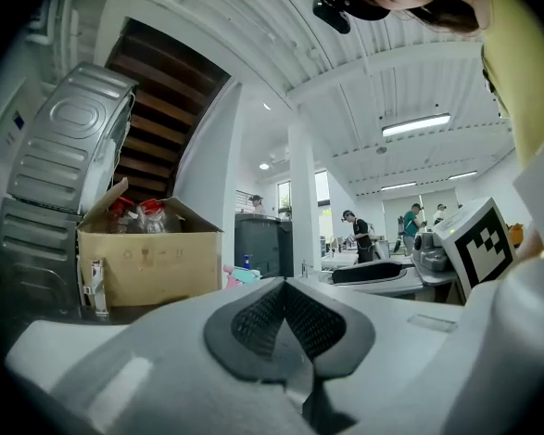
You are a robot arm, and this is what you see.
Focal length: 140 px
Seen from the camera, the spot at pixel [348, 156] lies further off than the spot at pixel [213, 228] by about 2109 millimetres.
Depth comparison of the spot at pixel [381, 129] and the spray bottle at [242, 275]: the farther is the spot at pixel [381, 129].
The Euclidean distance from the spray bottle at [242, 275] to the spot at pixel [381, 129] measures 2641 millimetres.
From the look of it, the spot at pixel [183, 117] is 1276 millimetres from the camera.
Relative to the spot at pixel [235, 273], the spot at pixel [300, 96] is further back by 1074 millimetres.
The spot at pixel [162, 209] sits 632 millimetres from the camera.
The spot at pixel [300, 96] and the spot at pixel [213, 228] sit about 1772 millimetres from each other.
